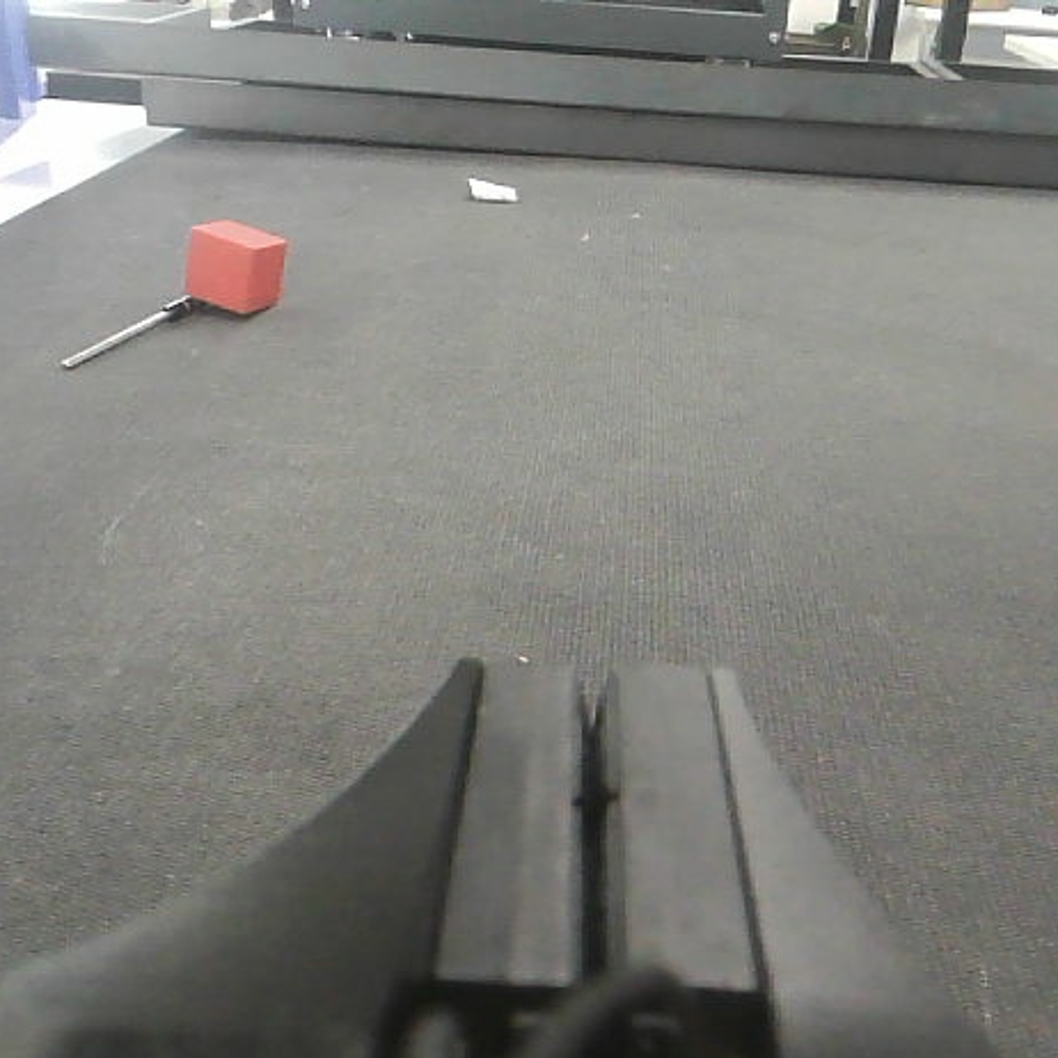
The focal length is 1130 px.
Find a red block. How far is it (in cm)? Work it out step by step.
Pixel: (237, 262)
Opposite edges: (189, 261), (282, 272)
Apparent size = sqrt((282 - 189)^2 + (272 - 261)^2) = 94 px
Physical size ≈ 4.5 cm
Distance = focal length * physical size / apparent size = 1130 * 4.5 / 94 = 54.1 cm
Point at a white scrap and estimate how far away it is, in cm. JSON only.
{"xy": [486, 193], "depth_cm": 82.5}
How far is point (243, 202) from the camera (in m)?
0.78
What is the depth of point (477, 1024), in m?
0.07
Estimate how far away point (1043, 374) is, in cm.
57.5
